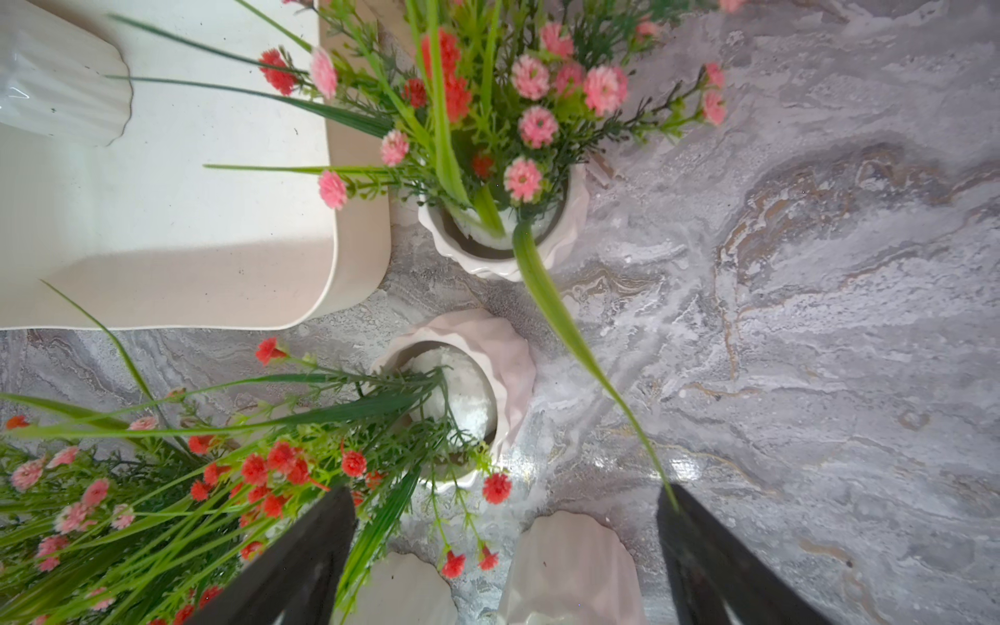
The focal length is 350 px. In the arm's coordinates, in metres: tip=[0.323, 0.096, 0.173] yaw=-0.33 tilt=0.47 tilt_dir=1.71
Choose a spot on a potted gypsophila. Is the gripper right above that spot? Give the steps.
Potted gypsophila: at (116, 550)
Where the gripper would land: (552, 370)
Offset right in the image ≈ -0.185 m
Offset up in the image ≈ -0.057 m
Image right, in the arm's axes = (cos(yaw), sin(yaw)) = (cos(-0.33), sin(-0.33)) = (0.946, -0.324)
Image up, in the arm's axes = (-sin(yaw), cos(yaw)) = (0.324, 0.946)
Move = offset right · image right + offset up · image up = -0.185 · (0.946, -0.324) + (-0.057) · (0.324, 0.946) = (-0.193, 0.006) m
Target = tip + move = (0.323, 0.096) + (-0.193, 0.006) = (0.130, 0.102) m
Distance to move = √((-0.193)² + 0.006²) = 0.193 m
Lined up (within 0.02 m)? 0.193 ≥ 0.02, so no
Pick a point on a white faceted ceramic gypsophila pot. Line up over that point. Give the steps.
White faceted ceramic gypsophila pot: at (487, 354)
Where the gripper would land: (552, 370)
Offset right in the image ≈ -0.028 m
Offset up in the image ≈ 0.023 m
Image right, in the arm's axes = (cos(yaw), sin(yaw)) = (cos(-0.33), sin(-0.33)) = (0.946, -0.324)
Image up, in the arm's axes = (-sin(yaw), cos(yaw)) = (0.324, 0.946)
Move = offset right · image right + offset up · image up = -0.028 · (0.946, -0.324) + 0.023 · (0.324, 0.946) = (-0.019, 0.031) m
Target = tip + move = (0.323, 0.096) + (-0.019, 0.031) = (0.304, 0.127) m
Distance to move = √((-0.019)² + 0.031²) = 0.036 m
Lined up already (within 0.02 m)? 0.036 ≥ 0.02, so no
